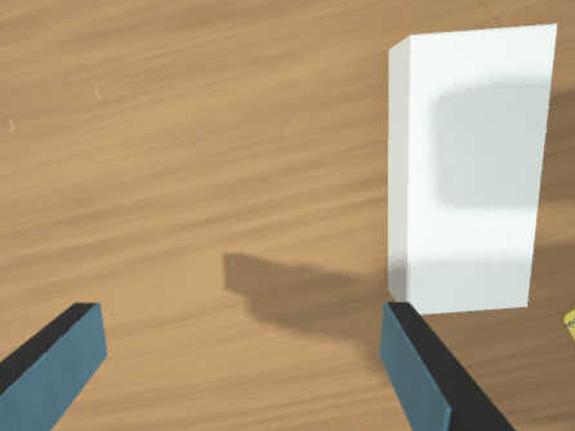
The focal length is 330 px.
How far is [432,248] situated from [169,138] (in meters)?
0.11

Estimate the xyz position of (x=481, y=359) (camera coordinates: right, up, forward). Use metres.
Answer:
(0.090, -0.067, 0.159)

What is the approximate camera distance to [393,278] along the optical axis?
0.451 feet

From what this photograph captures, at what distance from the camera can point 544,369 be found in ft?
0.53

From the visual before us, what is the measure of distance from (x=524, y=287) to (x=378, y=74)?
0.313 ft

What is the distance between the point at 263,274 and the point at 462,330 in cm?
9.4

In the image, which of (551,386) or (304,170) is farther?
(551,386)

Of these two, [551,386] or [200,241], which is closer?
[200,241]

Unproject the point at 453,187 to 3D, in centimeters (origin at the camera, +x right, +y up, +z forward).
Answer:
(5.7, 1.0, 11.4)

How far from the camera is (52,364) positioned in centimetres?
6.7

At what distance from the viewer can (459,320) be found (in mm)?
153

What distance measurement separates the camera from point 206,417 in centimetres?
16.1

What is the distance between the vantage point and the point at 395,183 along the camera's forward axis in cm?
12.7

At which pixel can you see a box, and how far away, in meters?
[466, 165], 0.112 meters

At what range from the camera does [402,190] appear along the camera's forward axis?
4.70 inches

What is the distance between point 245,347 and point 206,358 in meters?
0.02

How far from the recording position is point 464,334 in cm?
15.5

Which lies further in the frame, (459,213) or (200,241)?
(200,241)
